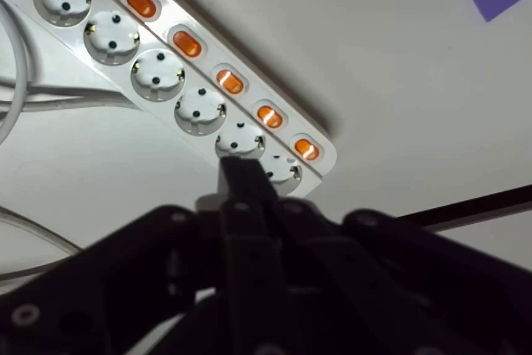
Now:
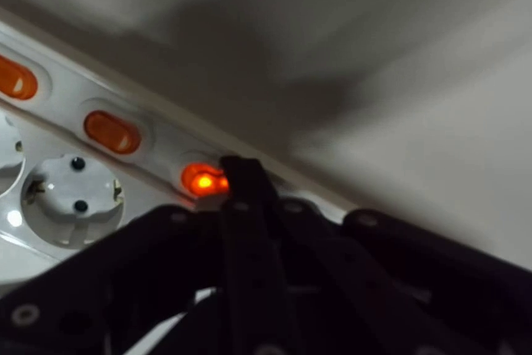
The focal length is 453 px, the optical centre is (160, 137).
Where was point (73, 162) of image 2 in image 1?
[113, 17]
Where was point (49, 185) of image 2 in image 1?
[96, 28]
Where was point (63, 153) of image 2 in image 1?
[112, 10]
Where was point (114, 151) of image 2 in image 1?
[140, 14]
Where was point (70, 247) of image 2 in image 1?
[105, 64]
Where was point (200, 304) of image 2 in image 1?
on the gripper
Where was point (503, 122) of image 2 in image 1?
[367, 47]
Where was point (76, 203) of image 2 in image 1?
[110, 42]
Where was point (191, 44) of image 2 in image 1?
out of view
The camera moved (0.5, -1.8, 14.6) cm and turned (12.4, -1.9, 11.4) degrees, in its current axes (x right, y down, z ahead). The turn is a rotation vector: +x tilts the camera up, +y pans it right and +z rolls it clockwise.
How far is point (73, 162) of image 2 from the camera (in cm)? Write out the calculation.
Match in image 1: (113, 17)
Lens distortion: small
Without the rotation = (113, 17) rotated by (-12.4, 1.9, -11.4) degrees = (117, 127)
Shift in x = 117 - 73 = 44 px
Pixels from centre = 117 - 160 = -43 px
Depth = (focal length * move right - pixels from centre * move ahead) / shift = (453 * 0.5 - (-43) * 14.6) / 44 = (226.5 - (-627.8)) / 44 = 854.3 / 44 = 19.4 cm
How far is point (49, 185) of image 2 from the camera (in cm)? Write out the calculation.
Match in image 1: (96, 28)
Lens distortion: small
Without the rotation = (96, 28) rotated by (-12.4, 1.9, -11.4) degrees = (103, 140)
Shift in x = 103 - 49 = 54 px
Pixels from centre = 103 - 160 = -57 px
Depth = (focal length * move right - pixels from centre * move ahead) / shift = (453 * 0.5 - (-57) * 14.6) / 54 = (226.5 - (-832.2)) / 54 = 1058.7 / 54 = 19.6 cm
